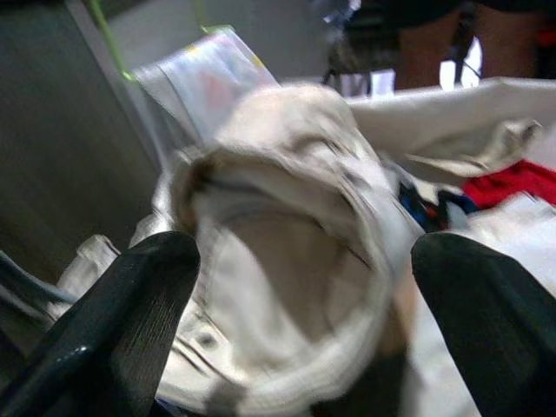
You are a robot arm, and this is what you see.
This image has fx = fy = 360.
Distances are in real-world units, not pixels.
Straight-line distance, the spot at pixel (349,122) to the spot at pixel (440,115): 15.7 centimeters.
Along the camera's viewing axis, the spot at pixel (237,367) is 14.7 centimeters out.
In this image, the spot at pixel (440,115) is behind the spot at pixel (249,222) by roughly 18.2 centimeters.
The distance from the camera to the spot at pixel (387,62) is 102.8 centimeters.
